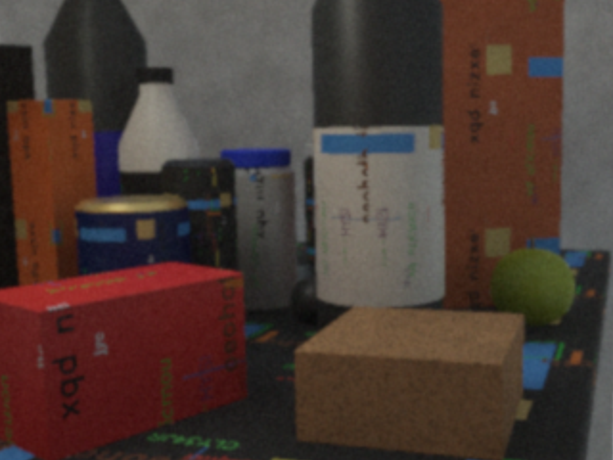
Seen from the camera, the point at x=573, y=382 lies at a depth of 50.4 centimeters.
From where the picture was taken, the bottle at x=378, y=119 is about 52.8 centimeters away.
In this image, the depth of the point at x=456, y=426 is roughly 39.4 centimeters.
